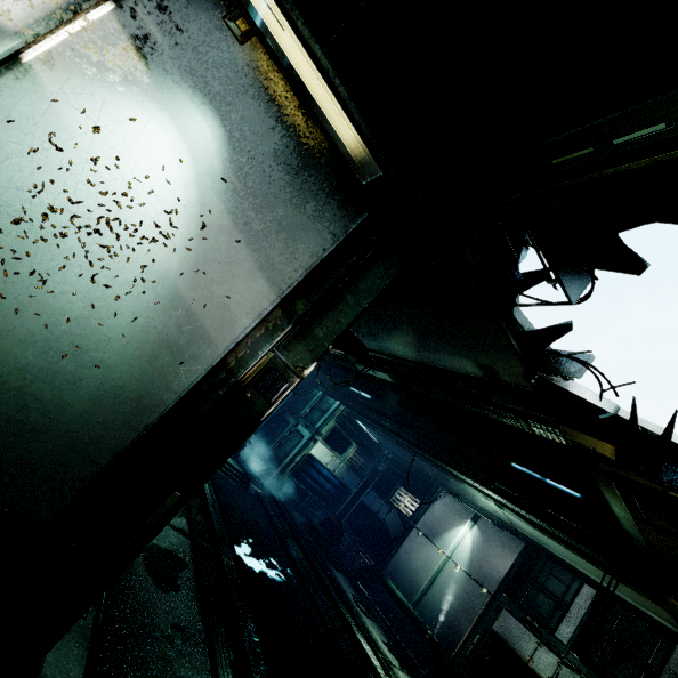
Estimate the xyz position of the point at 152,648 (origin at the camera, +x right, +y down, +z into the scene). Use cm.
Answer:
(-180, 299, 346)

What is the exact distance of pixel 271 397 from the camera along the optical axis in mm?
2342

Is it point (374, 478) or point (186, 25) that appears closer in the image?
point (186, 25)

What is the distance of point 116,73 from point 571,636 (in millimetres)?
12324

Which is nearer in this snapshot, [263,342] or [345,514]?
[263,342]

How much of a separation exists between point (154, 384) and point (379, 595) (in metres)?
13.0

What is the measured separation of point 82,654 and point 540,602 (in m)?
10.4

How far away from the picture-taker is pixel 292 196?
7.45ft

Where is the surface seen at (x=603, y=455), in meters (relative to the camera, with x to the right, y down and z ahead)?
(2.84, 1.27, 3.90)

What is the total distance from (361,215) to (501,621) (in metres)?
11.4

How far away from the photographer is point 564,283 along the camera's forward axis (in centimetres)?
253

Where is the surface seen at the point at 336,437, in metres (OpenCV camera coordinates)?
(-0.12, 4.16, 15.21)

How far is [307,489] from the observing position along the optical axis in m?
14.9

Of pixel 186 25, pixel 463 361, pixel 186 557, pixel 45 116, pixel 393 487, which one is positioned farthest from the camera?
pixel 393 487

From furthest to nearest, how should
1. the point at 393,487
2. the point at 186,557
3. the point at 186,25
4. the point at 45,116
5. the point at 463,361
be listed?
the point at 393,487 > the point at 186,557 > the point at 463,361 > the point at 186,25 > the point at 45,116

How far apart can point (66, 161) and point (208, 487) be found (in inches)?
329

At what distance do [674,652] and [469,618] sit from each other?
432 cm

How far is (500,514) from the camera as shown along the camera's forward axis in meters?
9.79

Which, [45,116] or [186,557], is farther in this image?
[186,557]

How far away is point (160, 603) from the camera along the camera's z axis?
4078mm

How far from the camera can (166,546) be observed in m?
5.15

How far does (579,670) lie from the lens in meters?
7.84

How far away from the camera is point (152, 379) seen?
2.02m
